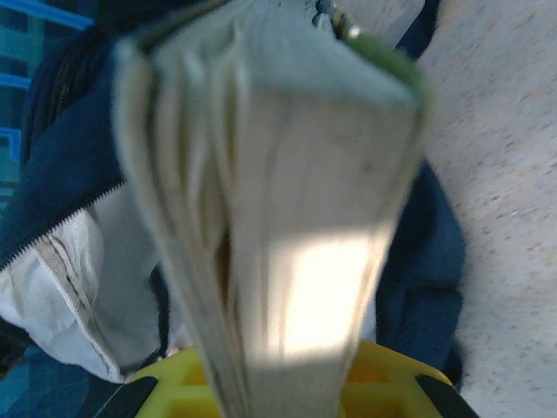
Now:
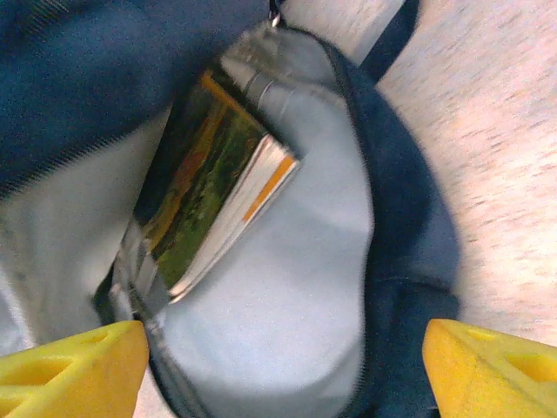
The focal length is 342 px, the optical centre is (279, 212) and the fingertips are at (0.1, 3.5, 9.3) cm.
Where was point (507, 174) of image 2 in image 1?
[520, 172]
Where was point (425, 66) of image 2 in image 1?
[446, 65]
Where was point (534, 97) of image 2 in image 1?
[545, 99]
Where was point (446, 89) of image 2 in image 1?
[465, 89]
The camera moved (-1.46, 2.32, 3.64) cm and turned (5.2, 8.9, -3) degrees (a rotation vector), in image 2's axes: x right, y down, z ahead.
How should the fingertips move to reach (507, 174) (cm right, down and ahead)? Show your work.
In image 1: (520, 172)
Lens distortion: small
With the camera's turn undone = (520, 172) rotated by (-5.2, -8.9, 3) degrees = (448, 216)
Parallax in x = 448 - 507 = -59 px
Pixels from centre = 448 - 279 = 169 px
Depth = (focal length * move right - pixels from centre * move ahead) / parallax = (342 * (-1.46) - 169 * 3.64) / (-59) = (-499.32 - 615.16) / (-59) = -1114.48 / (-59) = 18.9 cm
Right of the camera ≈ 12.8 cm
Down from the camera ≈ -2.1 cm
Offset = (right, down, depth) - fingertips = (12.8, -2.1, 18.9) - (0.1, 3.5, 9.3) = (12.7, -5.6, 9.6) cm
Between the fingers? no
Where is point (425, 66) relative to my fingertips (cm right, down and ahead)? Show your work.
In image 1: (446, 65)
Lens distortion: small
With the camera's turn undone = (446, 65) rotated by (-5.2, -8.9, 3) degrees = (386, 115)
Parallax in y = 115 - 66 = 49 px
Pixels from centre = 115 - 212 = -97 px
Depth = (focal length * move down - pixels from centre * move ahead) / parallax = (342 * 2.32 - (-97) * 3.64) / 49 = (793.44 - (-353.08)) / 49 = 1146.52 / 49 = 23.4 cm
Right of the camera = (x - centre x) * depth / focal length = (425 - 279) * 23.4 / 342 = 10.0 cm
Down from the camera = (y - centre y) * depth / focal length = (66 - 212) * 23.4 / 342 = -10.0 cm
Offset = (right, down, depth) - fingertips = (10.0, -10.0, 23.4) - (0.1, 3.5, 9.3) = (9.9, -13.5, 14.1) cm
Between the fingers? no
